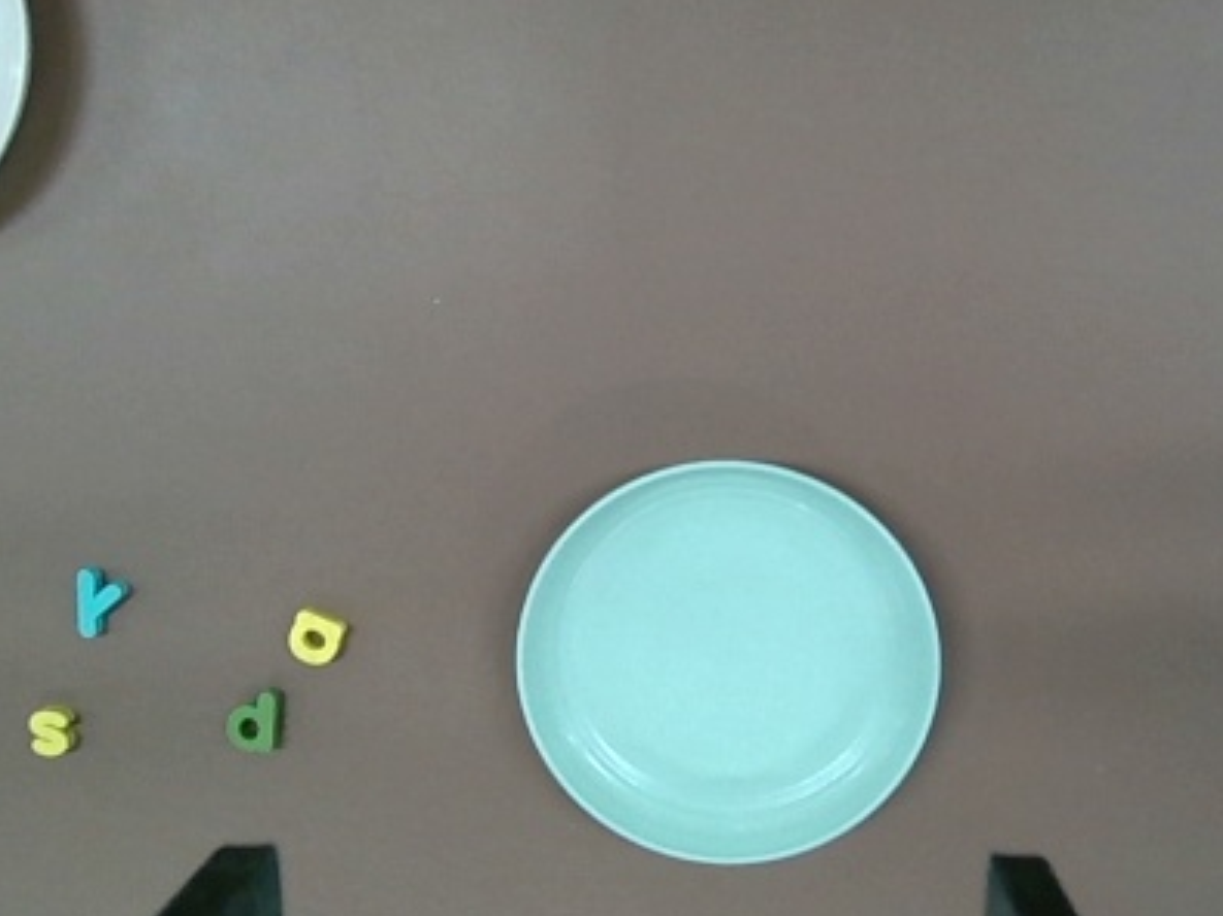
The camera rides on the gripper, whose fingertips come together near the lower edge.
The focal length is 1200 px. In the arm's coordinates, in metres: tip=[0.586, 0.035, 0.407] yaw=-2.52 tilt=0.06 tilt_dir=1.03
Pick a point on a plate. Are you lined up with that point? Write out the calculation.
Plate: pixel (726, 642)
Going straight down, the gripper lands at: (741, 448)
Gap right in the image ≈ -0.010 m
Gap up in the image ≈ -0.094 m
Image right, in the arm's axes = (cos(yaw), sin(yaw)) = (cos(-2.52), sin(-2.52)) = (-0.813, -0.582)
Image up, in the arm's axes = (-sin(yaw), cos(yaw)) = (0.582, -0.813)
Move = gap right · image right + gap up · image up = -0.010 · (-0.813, -0.582) + (-0.094) · (0.582, -0.813) = (-0.047, 0.082) m
Goal = tip + move = (0.586, 0.035) + (-0.047, 0.082) = (0.539, 0.117) m
Distance to move = √((-0.047)² + 0.082²) = 0.095 m
Lined up (within 0.02 m)? 0.095 ≥ 0.02, so no
